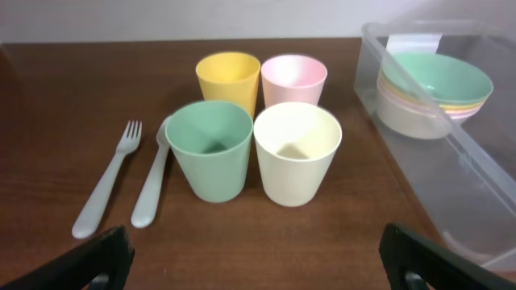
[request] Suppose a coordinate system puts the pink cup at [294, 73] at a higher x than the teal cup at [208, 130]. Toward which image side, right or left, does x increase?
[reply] right
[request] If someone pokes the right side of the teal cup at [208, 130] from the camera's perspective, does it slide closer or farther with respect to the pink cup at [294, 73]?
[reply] farther
